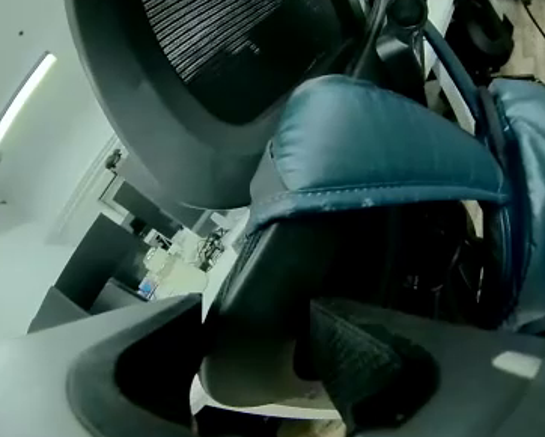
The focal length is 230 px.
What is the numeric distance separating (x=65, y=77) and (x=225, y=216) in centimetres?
314.5

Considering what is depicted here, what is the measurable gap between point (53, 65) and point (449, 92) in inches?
144.46

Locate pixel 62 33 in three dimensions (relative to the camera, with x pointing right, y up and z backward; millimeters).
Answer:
(-2346, 2022, -1418)

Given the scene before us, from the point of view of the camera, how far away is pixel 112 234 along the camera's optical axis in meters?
0.926

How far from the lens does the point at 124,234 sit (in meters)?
0.954

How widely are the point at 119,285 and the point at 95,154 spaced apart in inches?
115.86

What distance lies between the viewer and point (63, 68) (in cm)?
177.5

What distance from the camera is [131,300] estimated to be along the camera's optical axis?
0.868 metres

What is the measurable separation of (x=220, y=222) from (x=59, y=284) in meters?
0.807

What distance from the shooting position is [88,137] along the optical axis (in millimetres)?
2557

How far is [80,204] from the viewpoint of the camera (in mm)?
2829

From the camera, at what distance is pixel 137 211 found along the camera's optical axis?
3.311 ft

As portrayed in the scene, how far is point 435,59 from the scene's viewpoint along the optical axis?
54.0 centimetres

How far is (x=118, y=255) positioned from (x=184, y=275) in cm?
51.8

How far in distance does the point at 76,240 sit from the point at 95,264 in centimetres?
302.4

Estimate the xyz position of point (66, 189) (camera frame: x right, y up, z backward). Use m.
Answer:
(-3.042, 0.359, -2.598)

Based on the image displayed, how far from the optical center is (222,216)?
0.928m

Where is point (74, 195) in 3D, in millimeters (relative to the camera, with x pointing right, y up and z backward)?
(-2953, 276, -2681)
